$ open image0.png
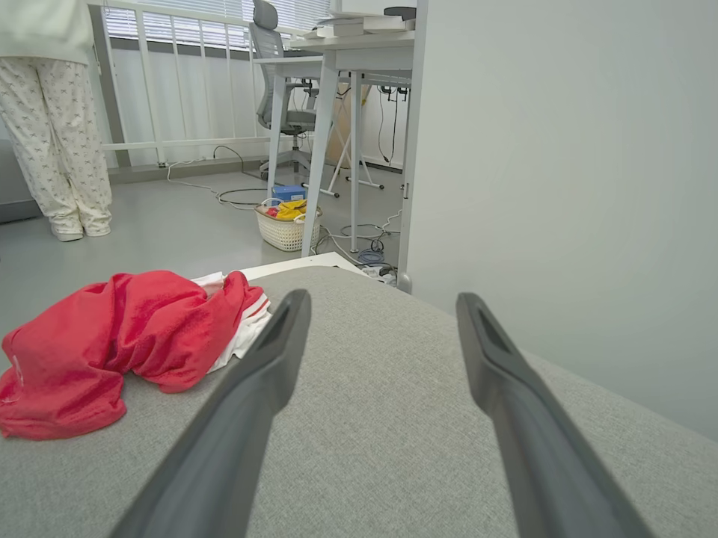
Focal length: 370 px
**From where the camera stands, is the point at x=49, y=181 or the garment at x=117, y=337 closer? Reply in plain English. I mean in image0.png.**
The garment at x=117, y=337 is the nearer one.

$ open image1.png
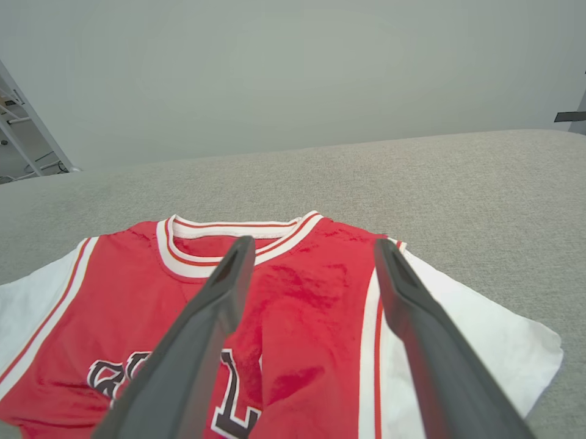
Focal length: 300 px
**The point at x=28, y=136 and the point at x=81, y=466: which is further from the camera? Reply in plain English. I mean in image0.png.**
My answer is the point at x=28, y=136.

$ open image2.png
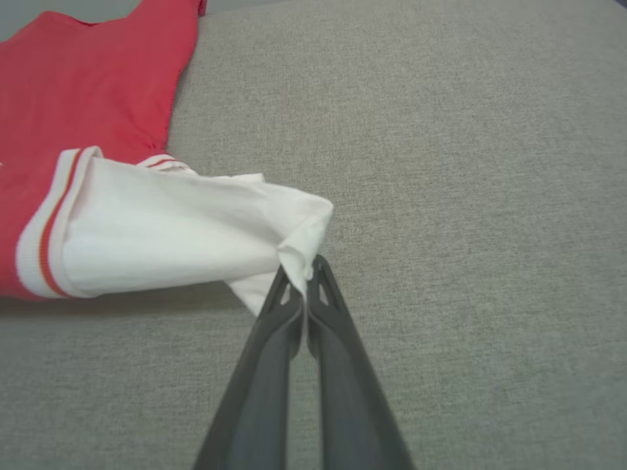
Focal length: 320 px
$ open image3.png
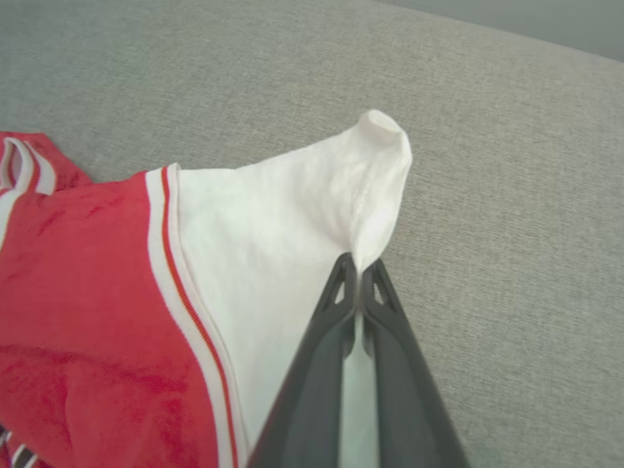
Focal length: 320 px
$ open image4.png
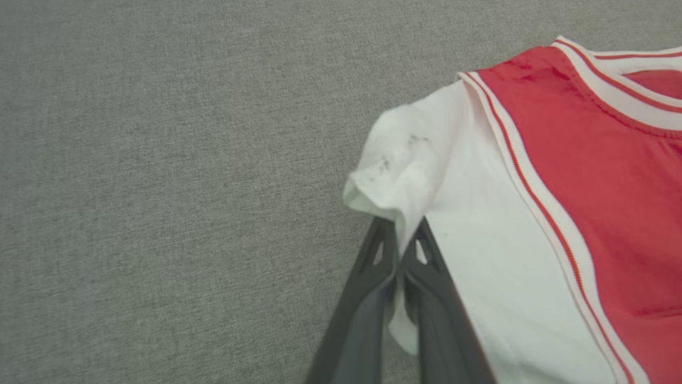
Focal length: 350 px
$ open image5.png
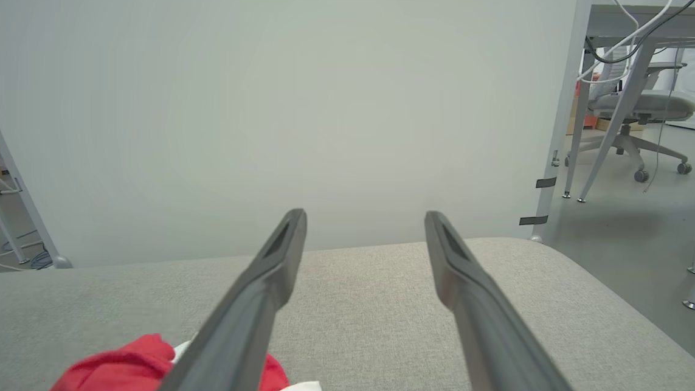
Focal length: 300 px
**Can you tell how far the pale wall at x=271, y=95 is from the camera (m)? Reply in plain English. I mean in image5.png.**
About 0.582 m.

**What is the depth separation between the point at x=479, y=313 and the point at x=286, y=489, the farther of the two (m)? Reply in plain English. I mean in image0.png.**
That's about 0.165 m.

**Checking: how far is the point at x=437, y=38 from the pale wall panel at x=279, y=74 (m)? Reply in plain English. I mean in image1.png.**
0.288 m

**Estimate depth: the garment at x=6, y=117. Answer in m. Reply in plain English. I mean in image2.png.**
Somewhere near 0.197 m.

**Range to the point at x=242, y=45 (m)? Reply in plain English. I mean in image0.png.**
The camera is 2.810 m from the point at x=242, y=45.

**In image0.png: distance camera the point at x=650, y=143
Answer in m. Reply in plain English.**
The point at x=650, y=143 sits about 0.442 m away.

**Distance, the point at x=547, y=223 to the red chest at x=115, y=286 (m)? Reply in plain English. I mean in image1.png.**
approx 0.385 m

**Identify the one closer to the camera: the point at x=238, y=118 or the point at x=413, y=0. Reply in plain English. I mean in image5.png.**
The point at x=413, y=0, by the look of it.

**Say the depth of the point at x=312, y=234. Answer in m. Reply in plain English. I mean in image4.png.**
About 0.163 m from the camera.

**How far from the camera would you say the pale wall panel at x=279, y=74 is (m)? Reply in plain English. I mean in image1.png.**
The camera is 0.576 m from the pale wall panel at x=279, y=74.

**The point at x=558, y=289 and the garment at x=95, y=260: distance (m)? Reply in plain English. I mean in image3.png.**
It comes to 0.235 m.

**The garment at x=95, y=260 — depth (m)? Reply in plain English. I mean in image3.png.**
I'd say 0.152 m.

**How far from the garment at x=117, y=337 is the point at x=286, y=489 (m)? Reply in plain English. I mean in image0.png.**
Approximately 0.218 m.

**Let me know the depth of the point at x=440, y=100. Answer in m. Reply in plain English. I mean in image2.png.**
0.206 m.

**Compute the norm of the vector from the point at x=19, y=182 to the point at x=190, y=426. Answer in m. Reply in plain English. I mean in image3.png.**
Somewhere around 0.148 m.

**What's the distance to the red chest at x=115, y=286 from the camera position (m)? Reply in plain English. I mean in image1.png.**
Its depth is about 0.264 m.

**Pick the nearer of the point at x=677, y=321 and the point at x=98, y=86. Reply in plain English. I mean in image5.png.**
Pretty sure it's the point at x=98, y=86.

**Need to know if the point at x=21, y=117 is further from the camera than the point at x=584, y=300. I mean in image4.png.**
Yes

